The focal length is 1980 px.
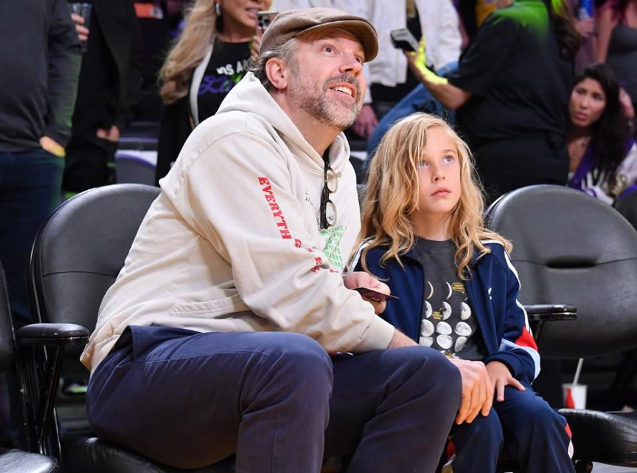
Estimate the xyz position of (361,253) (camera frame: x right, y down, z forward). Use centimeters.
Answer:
(12, 5, 543)

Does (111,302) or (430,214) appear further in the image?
(430,214)

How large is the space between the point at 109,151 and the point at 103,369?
4.08m

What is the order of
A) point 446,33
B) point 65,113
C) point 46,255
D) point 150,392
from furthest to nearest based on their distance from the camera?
point 446,33, point 65,113, point 46,255, point 150,392

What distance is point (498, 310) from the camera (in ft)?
17.2

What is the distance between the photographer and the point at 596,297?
6160 mm

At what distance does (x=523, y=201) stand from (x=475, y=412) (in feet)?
6.12

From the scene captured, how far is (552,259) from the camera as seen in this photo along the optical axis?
623 cm

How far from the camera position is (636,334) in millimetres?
6199

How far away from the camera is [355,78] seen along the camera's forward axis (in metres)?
4.87

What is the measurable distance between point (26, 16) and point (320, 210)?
7.96 ft

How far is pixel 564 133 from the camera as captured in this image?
318 inches

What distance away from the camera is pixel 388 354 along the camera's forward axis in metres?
4.29

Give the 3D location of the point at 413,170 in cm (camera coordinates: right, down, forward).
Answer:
(26, -18, 551)

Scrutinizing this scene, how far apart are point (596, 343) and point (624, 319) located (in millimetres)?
122

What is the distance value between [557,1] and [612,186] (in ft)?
4.22

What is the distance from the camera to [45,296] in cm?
502

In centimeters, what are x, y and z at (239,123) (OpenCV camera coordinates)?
(-18, -26, 453)

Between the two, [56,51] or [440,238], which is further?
[56,51]

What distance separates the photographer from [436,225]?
5566mm

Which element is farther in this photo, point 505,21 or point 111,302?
point 505,21

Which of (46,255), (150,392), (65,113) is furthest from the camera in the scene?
(65,113)

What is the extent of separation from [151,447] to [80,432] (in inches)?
117
